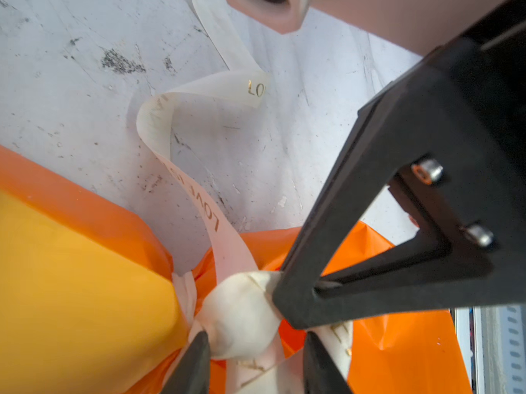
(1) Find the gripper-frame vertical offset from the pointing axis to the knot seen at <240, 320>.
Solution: Up by 1.1 cm
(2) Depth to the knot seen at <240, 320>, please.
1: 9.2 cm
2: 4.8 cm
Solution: 1: 9.2 cm
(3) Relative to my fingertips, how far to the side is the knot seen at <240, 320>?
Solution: Left by 0.6 cm
